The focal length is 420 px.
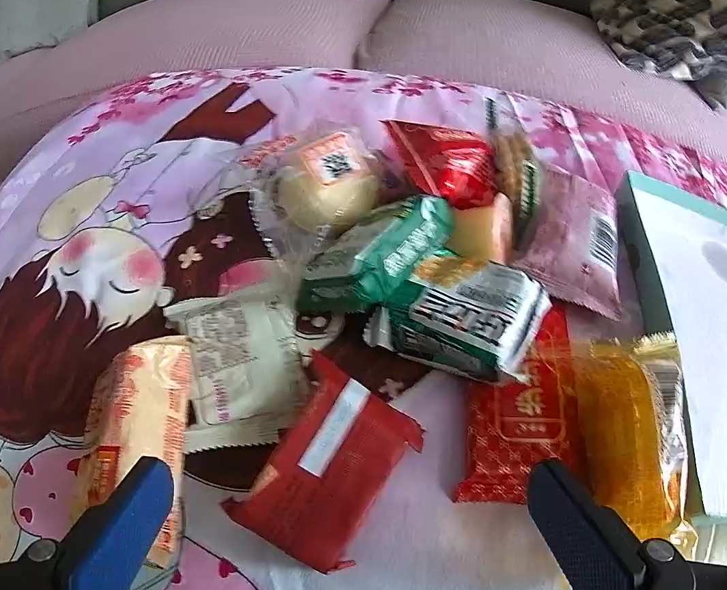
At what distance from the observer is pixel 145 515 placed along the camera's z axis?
80 mm

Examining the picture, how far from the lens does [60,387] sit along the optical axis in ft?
0.569

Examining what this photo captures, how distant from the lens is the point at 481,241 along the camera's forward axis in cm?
21.1

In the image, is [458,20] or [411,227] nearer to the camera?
[411,227]

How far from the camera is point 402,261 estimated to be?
0.617ft

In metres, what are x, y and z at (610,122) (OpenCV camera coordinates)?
(0.259, -0.189, 0.361)

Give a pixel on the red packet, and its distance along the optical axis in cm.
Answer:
(328, 458), 14.1 cm

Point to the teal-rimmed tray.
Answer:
(650, 253)

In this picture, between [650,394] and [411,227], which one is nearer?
[650,394]

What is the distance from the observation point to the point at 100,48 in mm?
535

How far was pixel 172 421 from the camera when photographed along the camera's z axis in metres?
0.146

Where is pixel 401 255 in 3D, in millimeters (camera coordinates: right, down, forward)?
(17, -18, 187)

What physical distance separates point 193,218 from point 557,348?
22.0 centimetres

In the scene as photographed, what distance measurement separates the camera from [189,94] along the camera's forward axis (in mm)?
350

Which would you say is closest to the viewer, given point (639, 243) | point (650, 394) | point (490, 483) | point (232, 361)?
point (650, 394)

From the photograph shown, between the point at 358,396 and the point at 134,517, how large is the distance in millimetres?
94

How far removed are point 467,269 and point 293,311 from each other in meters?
0.089

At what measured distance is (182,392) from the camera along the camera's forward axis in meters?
0.156

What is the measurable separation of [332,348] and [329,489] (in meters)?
0.076
